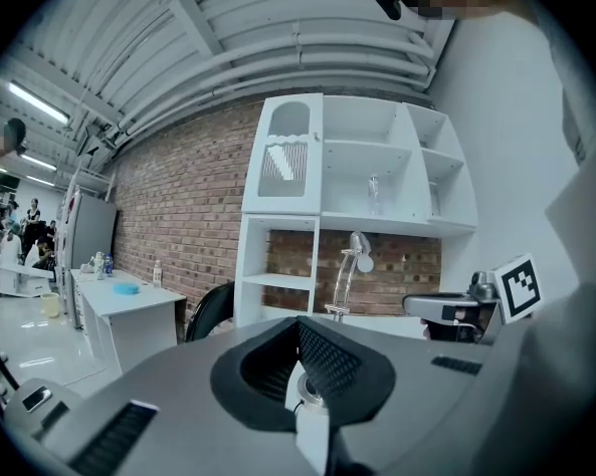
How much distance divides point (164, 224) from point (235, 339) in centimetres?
140.4

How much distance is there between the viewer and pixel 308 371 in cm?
8.5

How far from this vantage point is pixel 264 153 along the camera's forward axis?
0.569 m

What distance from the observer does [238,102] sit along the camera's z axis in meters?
1.062

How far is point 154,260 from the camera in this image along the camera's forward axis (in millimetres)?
963

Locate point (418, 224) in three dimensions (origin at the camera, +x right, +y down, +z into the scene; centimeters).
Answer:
(44.8, -5.0, 48.3)

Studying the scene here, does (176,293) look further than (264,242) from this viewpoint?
Yes

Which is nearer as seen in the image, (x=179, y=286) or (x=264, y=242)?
(x=264, y=242)

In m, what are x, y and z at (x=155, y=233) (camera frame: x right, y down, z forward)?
(-1.208, -0.040, 0.995)

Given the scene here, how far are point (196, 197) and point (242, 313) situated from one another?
0.903 meters

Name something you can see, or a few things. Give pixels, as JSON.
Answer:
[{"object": "lamp", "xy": [350, 272]}]

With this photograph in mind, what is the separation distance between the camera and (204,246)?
2.952 ft

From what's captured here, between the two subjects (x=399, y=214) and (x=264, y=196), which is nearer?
(x=264, y=196)

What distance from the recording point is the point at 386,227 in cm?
59.4

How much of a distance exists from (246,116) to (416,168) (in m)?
1.248

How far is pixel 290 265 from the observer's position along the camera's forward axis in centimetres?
81.1

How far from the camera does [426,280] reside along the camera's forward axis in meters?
0.696

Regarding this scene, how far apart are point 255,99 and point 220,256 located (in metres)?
1.352
